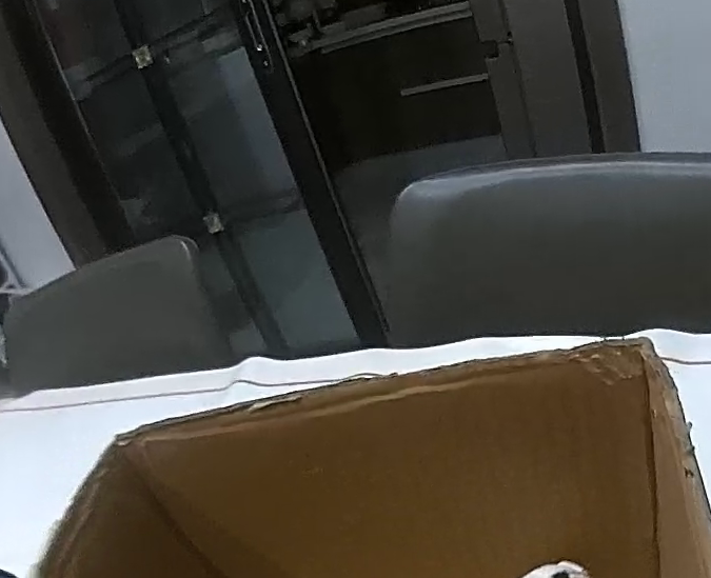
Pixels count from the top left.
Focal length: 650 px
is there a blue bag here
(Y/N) N
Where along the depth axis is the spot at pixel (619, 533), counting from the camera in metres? 0.25
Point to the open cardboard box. (399, 472)
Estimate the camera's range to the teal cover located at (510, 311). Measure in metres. Teal cover not visible
